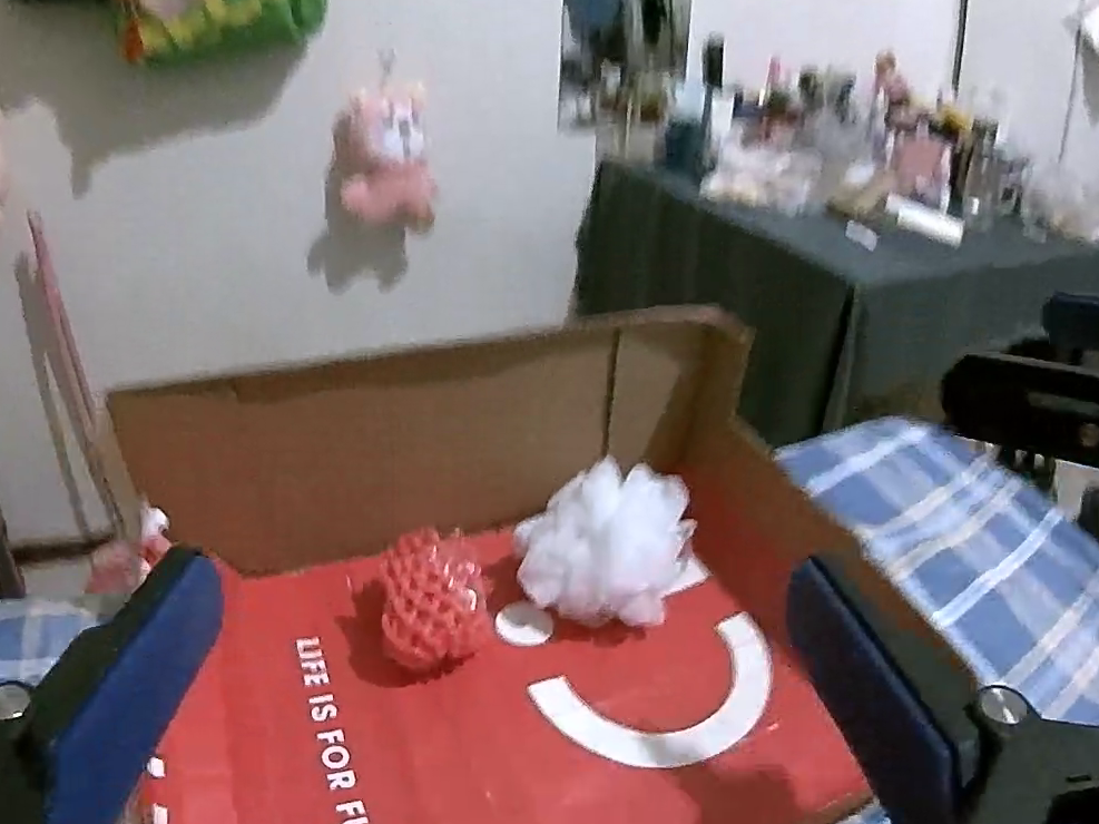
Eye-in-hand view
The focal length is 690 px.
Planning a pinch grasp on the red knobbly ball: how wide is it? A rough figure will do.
~0.05 meters
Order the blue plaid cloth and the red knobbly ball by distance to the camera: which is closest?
the red knobbly ball
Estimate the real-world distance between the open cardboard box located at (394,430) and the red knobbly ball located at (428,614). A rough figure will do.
~0.10 meters
